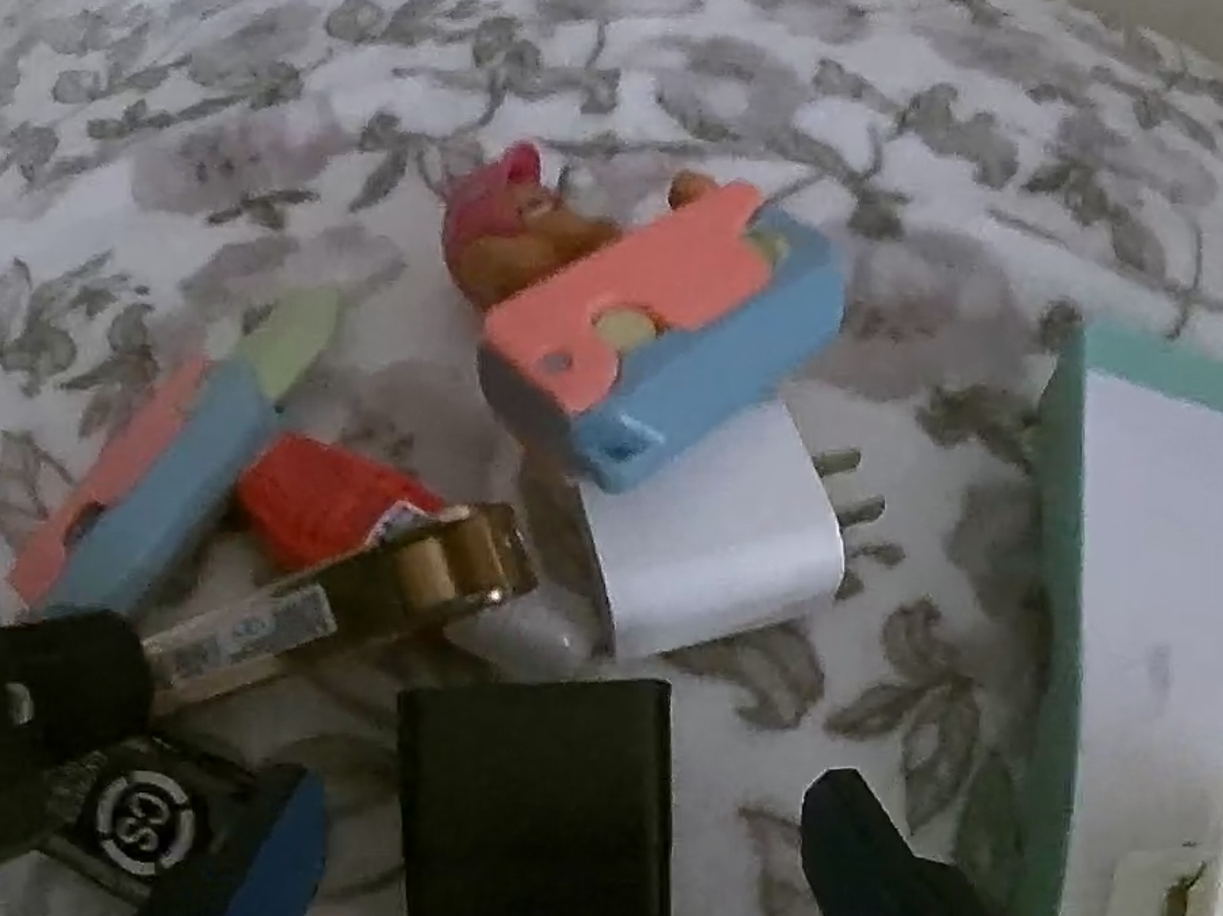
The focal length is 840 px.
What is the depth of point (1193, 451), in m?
0.159
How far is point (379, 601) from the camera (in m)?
0.127
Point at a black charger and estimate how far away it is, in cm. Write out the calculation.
Location: (535, 851)
Edges: (404, 855), (671, 850)
Size in the image = sqrt((671 - 404)^2 + (855 - 850)^2) = 267 px
Actual size: about 3.9 cm
Depth = focal length * actual size / size in the image = 840 * 3.9 / 267 = 12.3 cm
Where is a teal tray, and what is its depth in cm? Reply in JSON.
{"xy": [1062, 551], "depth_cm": 13.8}
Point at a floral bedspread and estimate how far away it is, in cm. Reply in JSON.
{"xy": [2, 277], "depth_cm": 23.2}
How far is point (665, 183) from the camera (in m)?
0.206
